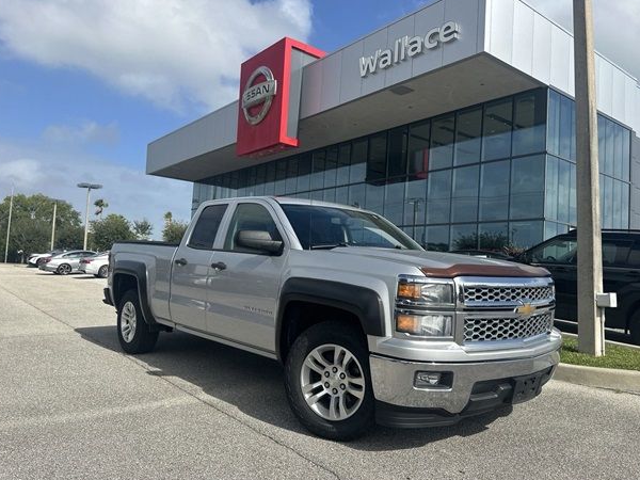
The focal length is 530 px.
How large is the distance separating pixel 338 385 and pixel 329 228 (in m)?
1.53

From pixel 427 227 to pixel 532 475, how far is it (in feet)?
50.2

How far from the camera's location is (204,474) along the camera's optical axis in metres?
3.30

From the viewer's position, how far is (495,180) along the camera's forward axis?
16426mm

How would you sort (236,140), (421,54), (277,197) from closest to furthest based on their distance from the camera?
(277,197) < (421,54) < (236,140)

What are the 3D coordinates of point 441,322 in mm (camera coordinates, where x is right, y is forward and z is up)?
(811, 3534, -553)

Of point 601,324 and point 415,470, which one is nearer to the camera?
point 415,470

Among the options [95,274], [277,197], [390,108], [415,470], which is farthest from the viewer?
[95,274]

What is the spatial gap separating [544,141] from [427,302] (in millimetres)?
13512

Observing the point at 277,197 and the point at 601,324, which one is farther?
the point at 601,324

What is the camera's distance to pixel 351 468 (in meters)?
3.44

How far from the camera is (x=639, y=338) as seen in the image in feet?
27.7

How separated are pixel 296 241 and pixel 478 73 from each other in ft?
39.1

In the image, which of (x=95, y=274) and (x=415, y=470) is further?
(x=95, y=274)

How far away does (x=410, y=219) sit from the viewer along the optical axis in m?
19.3

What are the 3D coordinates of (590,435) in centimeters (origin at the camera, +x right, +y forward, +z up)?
(220, 427, -159)

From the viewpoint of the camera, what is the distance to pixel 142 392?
505cm

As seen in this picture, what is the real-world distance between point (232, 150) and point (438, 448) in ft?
76.7

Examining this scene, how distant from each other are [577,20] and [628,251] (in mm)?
3826

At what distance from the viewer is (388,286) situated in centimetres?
363

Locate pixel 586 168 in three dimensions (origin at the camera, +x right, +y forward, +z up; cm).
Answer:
(371, 732, 100)

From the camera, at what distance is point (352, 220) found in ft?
17.2

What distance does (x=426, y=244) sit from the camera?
728 inches
